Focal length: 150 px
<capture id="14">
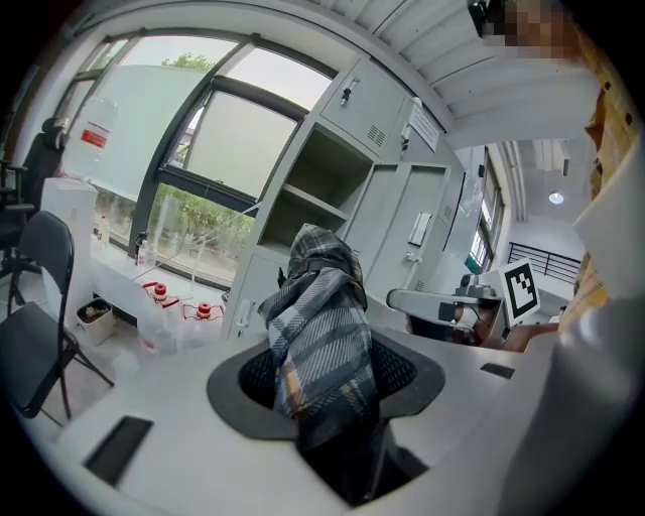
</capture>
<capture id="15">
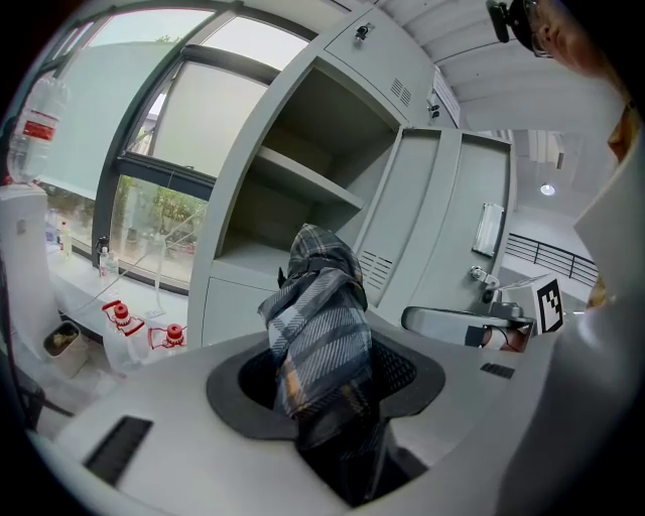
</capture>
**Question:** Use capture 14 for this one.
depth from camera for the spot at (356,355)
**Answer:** 7.7 centimeters

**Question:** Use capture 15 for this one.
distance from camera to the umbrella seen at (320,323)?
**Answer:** 7.3 centimeters

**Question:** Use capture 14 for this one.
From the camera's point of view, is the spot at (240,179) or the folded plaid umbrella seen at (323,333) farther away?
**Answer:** The spot at (240,179)

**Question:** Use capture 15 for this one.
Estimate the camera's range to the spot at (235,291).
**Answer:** 23.8 centimeters

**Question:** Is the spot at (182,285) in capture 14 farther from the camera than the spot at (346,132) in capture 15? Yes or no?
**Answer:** Yes

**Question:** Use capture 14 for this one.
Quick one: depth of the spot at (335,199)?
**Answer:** 73.7 centimeters

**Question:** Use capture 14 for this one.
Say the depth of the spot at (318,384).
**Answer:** 6.4 centimeters

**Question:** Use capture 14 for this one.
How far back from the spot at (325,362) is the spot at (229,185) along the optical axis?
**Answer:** 91.7 centimeters

